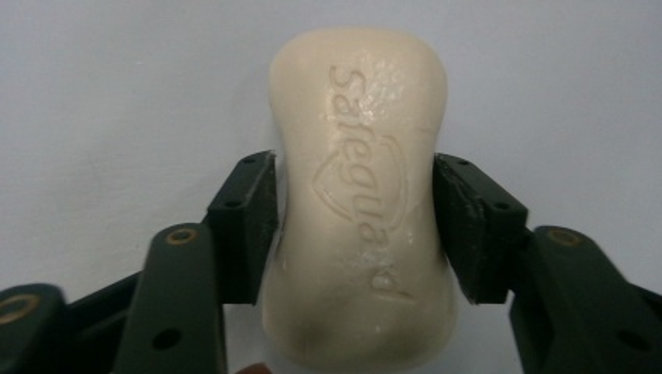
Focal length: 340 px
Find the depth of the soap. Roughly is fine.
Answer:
Roughly 0.08 meters
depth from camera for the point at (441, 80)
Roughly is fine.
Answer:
Roughly 0.09 meters
